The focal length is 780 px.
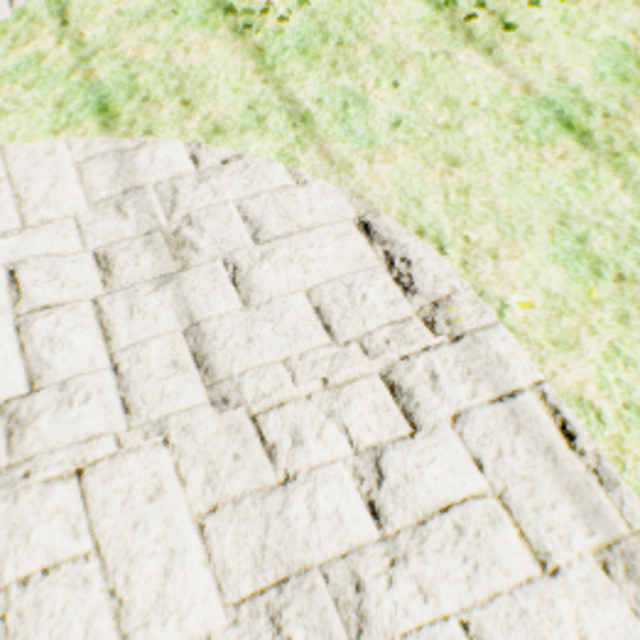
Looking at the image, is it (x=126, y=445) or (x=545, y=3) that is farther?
(x=545, y=3)

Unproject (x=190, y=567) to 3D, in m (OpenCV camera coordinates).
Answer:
(-0.52, 0.96, 3.16)

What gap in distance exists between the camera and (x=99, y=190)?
4.59 m

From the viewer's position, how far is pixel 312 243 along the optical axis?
4.30m

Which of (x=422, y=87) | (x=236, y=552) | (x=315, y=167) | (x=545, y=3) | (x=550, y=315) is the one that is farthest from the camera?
(x=545, y=3)

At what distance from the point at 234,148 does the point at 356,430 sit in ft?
7.06

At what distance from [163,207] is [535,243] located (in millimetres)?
2110

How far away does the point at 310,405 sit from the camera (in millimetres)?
3632

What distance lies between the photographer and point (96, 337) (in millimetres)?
3887

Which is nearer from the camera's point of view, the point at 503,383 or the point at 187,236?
the point at 503,383

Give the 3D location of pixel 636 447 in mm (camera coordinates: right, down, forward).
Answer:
(1366, 536, 3503)

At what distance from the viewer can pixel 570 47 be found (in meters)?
5.56

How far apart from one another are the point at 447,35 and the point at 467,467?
355 cm

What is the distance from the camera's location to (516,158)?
4.76m

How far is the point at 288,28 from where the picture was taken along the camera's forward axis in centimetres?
577

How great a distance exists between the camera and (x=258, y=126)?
499 cm

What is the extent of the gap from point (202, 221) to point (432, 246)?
130 centimetres

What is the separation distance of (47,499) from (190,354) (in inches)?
36.0

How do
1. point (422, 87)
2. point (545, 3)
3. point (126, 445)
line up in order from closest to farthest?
point (126, 445) < point (422, 87) < point (545, 3)

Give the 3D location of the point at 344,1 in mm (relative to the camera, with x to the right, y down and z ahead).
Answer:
(190, -2538, 6025)

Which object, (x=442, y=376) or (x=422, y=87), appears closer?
(x=442, y=376)

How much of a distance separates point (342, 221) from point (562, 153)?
4.90 feet

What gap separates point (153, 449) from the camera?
349 centimetres
